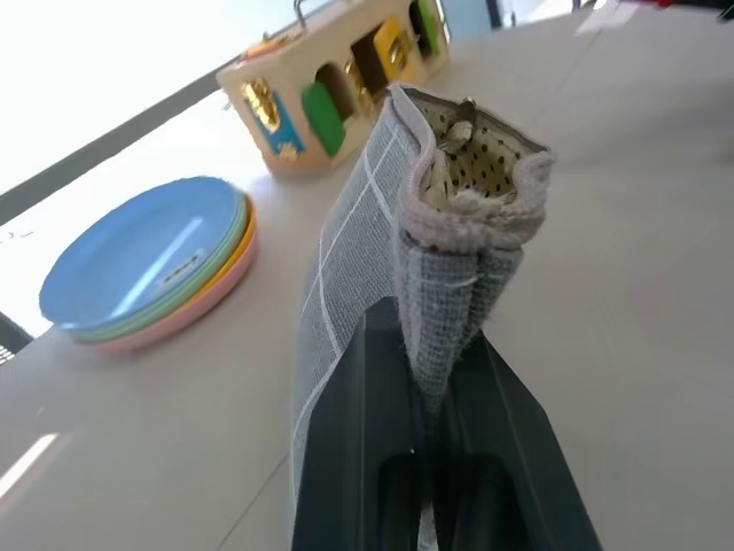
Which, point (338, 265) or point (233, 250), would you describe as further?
point (233, 250)

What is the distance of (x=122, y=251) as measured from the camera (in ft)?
1.399

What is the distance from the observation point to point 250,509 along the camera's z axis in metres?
0.221

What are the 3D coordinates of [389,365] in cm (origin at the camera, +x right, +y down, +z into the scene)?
(0.3, 1.2, 6.3)

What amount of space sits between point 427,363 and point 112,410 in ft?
1.114

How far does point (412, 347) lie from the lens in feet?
0.209

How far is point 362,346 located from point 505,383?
2.1 cm

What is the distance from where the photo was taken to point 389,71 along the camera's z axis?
52.4 centimetres

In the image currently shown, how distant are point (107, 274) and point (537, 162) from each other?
0.415 meters

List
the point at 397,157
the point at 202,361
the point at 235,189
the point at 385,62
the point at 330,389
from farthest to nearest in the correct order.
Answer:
the point at 385,62, the point at 235,189, the point at 202,361, the point at 397,157, the point at 330,389

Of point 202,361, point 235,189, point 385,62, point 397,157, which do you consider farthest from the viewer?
point 385,62

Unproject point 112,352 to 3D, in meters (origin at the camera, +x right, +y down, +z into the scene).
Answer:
(-0.220, 0.065, 0.393)

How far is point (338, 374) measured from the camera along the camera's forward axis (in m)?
0.064

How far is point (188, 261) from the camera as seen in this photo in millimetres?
382

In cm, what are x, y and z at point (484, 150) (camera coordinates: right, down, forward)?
(2.7, -2.9, 10.2)

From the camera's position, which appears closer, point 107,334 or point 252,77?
point 107,334

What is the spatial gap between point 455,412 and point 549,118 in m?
0.411

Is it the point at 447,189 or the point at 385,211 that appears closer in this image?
the point at 447,189

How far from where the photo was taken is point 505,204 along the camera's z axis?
66mm

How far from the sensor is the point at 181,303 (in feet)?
1.148

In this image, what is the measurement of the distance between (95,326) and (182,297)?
8.2cm

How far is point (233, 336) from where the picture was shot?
338 mm

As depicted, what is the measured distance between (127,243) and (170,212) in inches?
1.97
